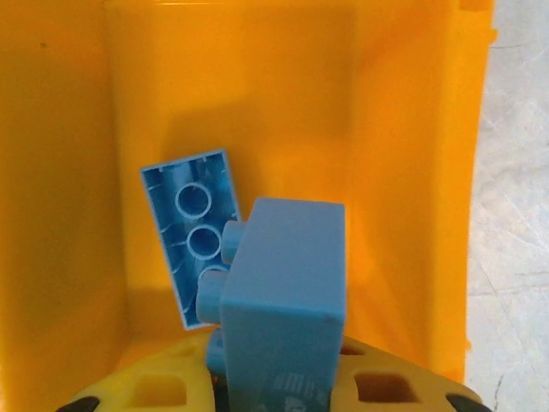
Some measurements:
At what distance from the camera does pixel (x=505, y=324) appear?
17.3 centimetres

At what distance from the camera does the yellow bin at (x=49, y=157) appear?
10.7 centimetres

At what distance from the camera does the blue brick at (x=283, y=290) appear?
5.6 centimetres

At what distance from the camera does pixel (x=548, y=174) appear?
16.2 centimetres

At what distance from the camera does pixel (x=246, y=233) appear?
6.7 centimetres

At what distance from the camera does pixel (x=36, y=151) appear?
10.1 centimetres

